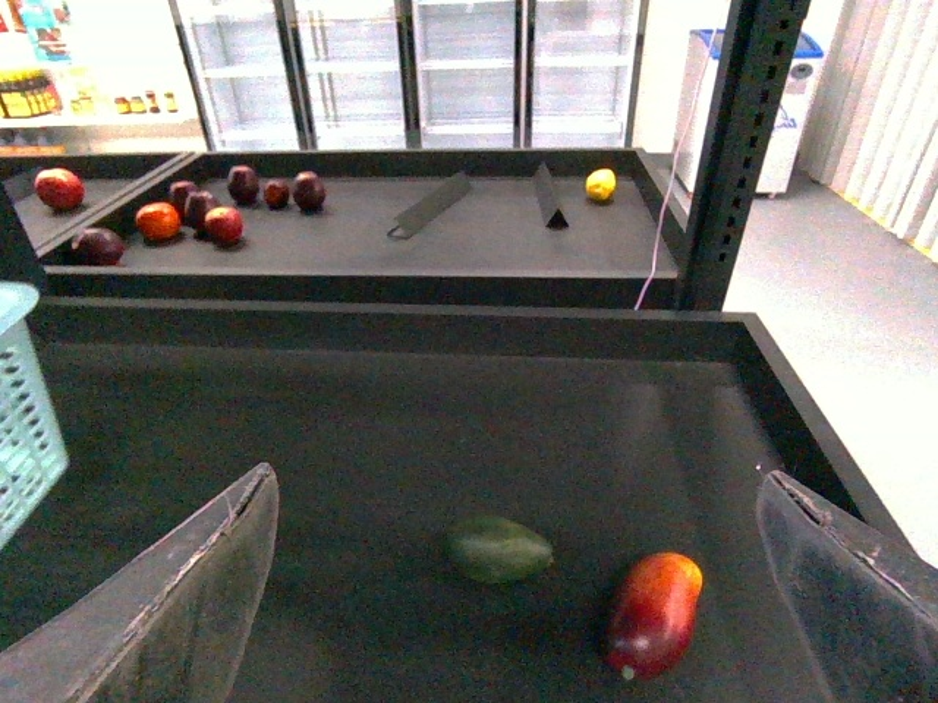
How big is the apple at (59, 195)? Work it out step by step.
Actual size: about 9.7 cm
Opposite edges: (59, 169), (59, 210)
Apparent size = 210 - 169 = 41 px
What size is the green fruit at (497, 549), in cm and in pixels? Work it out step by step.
Actual size: about 9.6 cm
Opposite edges: (446, 549), (551, 549)
Apparent size = 551 - 446 = 105 px
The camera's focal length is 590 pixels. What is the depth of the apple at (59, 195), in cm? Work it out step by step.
Depth = focal length * actual size / apparent size = 590 * 9.7 / 41 = 139.6 cm
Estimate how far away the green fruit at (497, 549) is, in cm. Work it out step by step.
Depth = focal length * actual size / apparent size = 590 * 9.6 / 105 = 53.9 cm
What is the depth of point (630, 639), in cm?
45.1
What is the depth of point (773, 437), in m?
0.69
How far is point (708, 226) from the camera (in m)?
0.77
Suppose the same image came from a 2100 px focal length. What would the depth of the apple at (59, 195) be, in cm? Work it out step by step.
Depth = focal length * actual size / apparent size = 2100 * 9.7 / 41 = 496.8 cm
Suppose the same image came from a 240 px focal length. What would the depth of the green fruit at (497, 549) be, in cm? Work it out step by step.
Depth = focal length * actual size / apparent size = 240 * 9.6 / 105 = 21.9 cm
